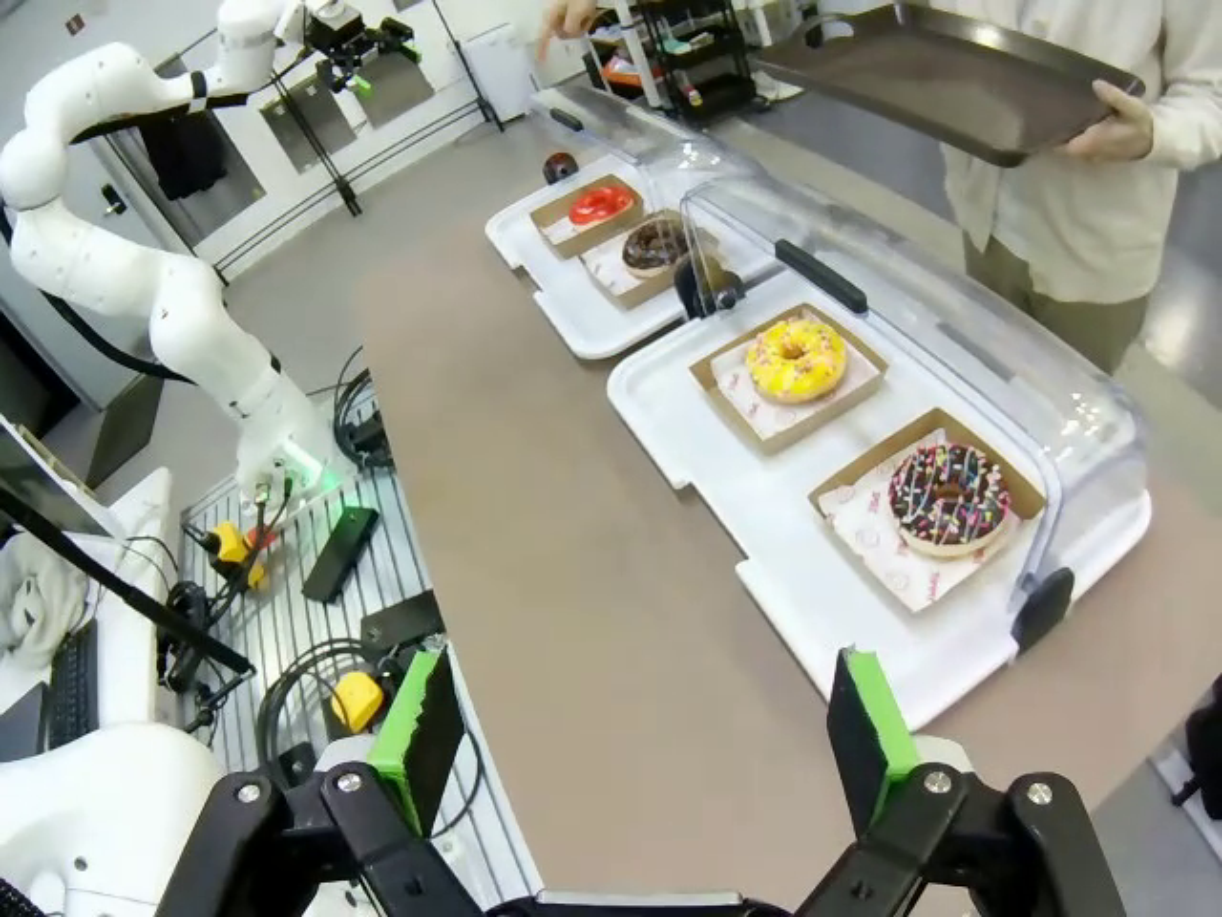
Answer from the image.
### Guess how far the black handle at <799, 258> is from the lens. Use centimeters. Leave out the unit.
44

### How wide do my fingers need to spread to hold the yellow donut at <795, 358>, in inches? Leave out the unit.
4

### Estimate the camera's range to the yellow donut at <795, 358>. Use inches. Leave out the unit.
25

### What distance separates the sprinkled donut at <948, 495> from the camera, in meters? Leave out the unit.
0.47

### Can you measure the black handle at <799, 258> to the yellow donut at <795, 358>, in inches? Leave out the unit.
8

